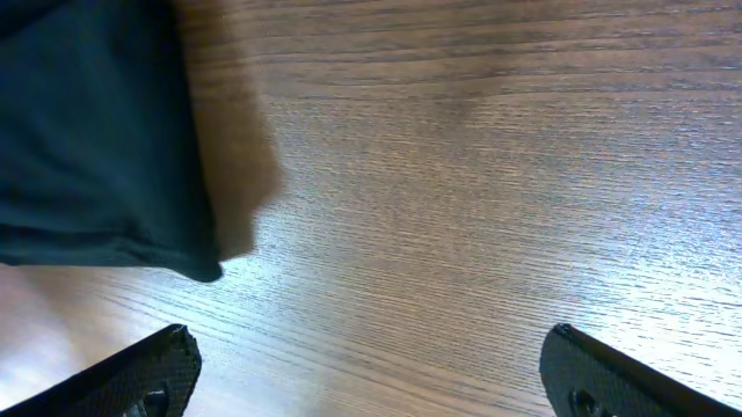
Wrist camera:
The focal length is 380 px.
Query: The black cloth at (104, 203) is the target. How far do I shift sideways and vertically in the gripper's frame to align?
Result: The gripper should go 17.1 cm left and 2.7 cm down.
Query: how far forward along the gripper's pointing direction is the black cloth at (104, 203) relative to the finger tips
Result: 14.7 cm more.
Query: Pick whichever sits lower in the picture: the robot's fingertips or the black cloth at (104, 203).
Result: The robot's fingertips are lower in the picture.
